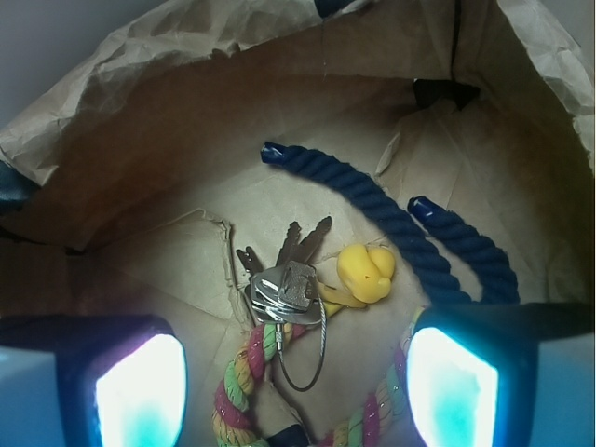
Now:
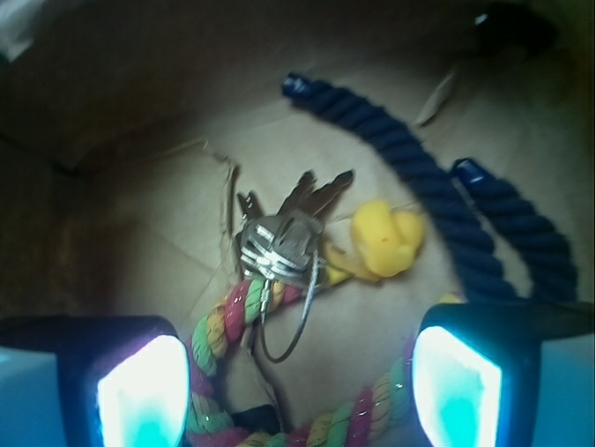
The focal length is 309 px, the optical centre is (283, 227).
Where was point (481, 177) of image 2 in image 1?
[433, 211]
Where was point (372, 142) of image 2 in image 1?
[342, 192]
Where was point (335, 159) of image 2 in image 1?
[314, 209]
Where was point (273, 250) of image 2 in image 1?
[279, 298]
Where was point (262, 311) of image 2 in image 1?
[279, 350]
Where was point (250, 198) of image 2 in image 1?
[249, 253]
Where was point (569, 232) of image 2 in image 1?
[505, 242]
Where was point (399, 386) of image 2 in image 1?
[396, 387]
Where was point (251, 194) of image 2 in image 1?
[249, 249]
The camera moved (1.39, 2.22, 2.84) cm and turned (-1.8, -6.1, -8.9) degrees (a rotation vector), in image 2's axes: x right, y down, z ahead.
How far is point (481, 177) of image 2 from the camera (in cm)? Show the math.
Same point in image 1: (433, 211)
Lens distortion: too large to triangulate
Estimated depth ~ 12.9 cm
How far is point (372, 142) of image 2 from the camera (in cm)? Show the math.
Same point in image 1: (342, 192)
Lens distortion: small
With the camera's turn undone = (342, 192) rotated by (1.8, 6.1, 8.9) degrees = (383, 194)
Parallax in y = 194 - 142 = 52 px
Pixels from centre = 194 - 227 = -33 px
Depth = (focal length * move down - pixels from centre * move ahead) / parallax = (309 * 2.22 - (-33) * 2.84) / 52 = (685.98 - (-93.72)) / 52 = 779.7 / 52 = 15.0 cm
